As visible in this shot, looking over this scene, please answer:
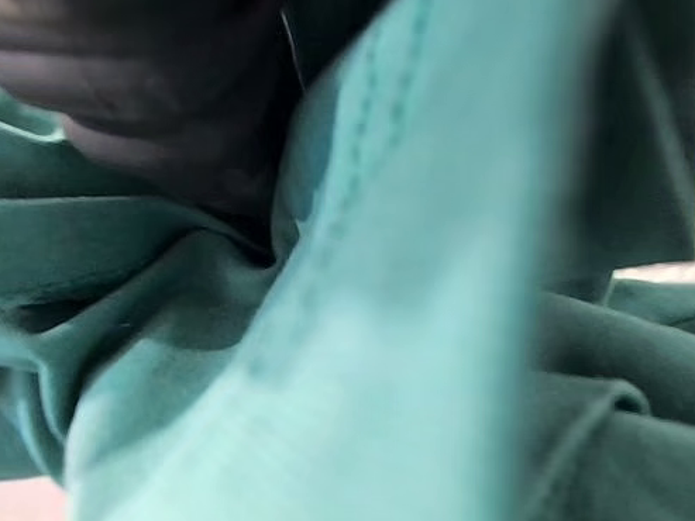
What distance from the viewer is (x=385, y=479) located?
0.149 ft

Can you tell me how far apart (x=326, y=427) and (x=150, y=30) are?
59 millimetres

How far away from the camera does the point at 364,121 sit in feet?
0.213

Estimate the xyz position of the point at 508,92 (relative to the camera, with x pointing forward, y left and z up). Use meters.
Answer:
(0.057, -0.019, 0.020)

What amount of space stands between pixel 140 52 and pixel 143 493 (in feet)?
0.213

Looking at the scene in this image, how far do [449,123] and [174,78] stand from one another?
0.042 meters

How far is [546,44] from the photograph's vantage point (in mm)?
55

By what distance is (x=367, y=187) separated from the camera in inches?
2.51

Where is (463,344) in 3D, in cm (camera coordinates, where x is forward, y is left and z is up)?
(5.2, -1.3, -1.0)

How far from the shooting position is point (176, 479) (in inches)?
2.36

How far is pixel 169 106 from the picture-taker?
72 millimetres

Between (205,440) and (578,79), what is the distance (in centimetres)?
7.8

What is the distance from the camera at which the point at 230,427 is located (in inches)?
2.34

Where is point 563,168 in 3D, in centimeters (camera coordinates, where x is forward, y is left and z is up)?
(7.1, -3.2, 1.4)

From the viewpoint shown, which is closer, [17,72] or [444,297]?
[444,297]

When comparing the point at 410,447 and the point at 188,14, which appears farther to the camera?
the point at 188,14

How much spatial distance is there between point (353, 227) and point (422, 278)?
1.3 cm

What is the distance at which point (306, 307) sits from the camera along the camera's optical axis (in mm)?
64

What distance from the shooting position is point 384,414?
0.049 metres

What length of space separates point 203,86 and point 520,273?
55 millimetres
